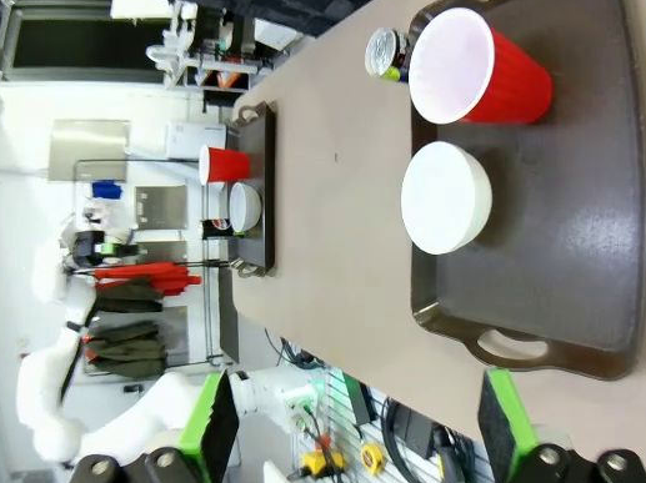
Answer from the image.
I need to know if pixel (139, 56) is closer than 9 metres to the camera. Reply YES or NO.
YES
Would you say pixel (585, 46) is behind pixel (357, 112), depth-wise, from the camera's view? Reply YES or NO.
NO
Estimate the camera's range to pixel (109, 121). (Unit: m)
4.18 metres
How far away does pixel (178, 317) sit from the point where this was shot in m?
4.42 metres
